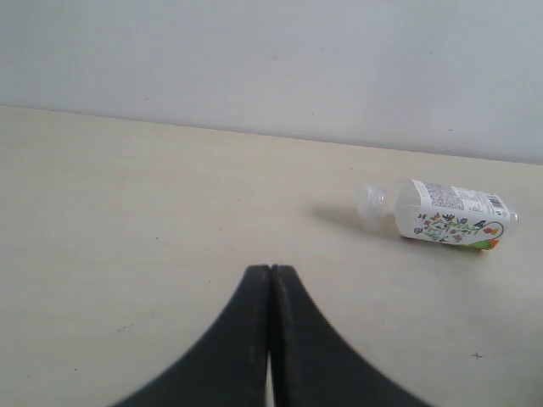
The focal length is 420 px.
Input: farther from camera: pixel (278,120) or pixel (308,365)?
A. pixel (308,365) B. pixel (278,120)
Output: B.
Input: How much depth separates pixel (73,326) from pixel (210,54)?
A. 23.5 cm B. 5.1 cm C. 14.2 cm D. 8.5 cm
Output: A.
Input: Calculate the distance from pixel (278,120) to pixel (73,326).
A. 41.8 cm B. 120.4 cm C. 70.9 cm
Output: A.
Input: Pixel (176,57) — depth?
A. 27.4 cm B. 39.4 cm C. 19.1 cm D. 56.6 cm
Output: D.
Input: Of pixel (424,60) and pixel (142,17), which lies nearer to the camera?
A. pixel (142,17) B. pixel (424,60)
Output: A.
Input: How far apart are pixel (210,54) and pixel (308,365) in real space, point to point?
A. 54.8 cm B. 32.5 cm
Output: A.
